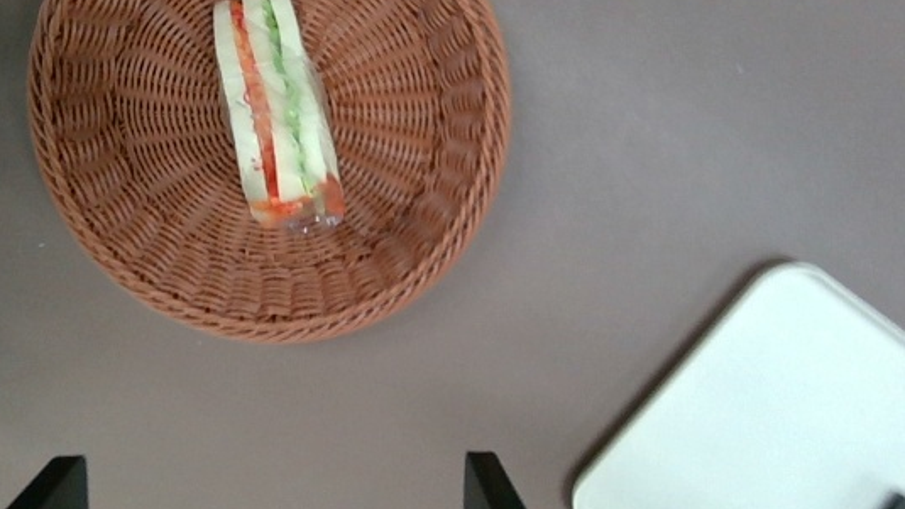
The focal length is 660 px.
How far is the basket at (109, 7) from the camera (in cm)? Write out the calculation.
Real span ≈ 28.9 cm
Edges: (29, 98), (510, 98)
Span in the image = 510 − 29 = 481 px
Depth = focal length × real span ÷ span in the image = 660 × 28.9 ÷ 481 = 39.7 cm
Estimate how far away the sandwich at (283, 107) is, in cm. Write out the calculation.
Real span ≈ 5.2 cm
Edges: (229, 119), (322, 100)
Span in the image = √((322 − 229)² + (119 − 100)²) = 95 px
Depth = focal length × real span ÷ span in the image = 660 × 5.2 ÷ 95 = 36.1 cm
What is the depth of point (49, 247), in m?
0.47
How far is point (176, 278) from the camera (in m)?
0.44
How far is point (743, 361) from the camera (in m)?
0.49
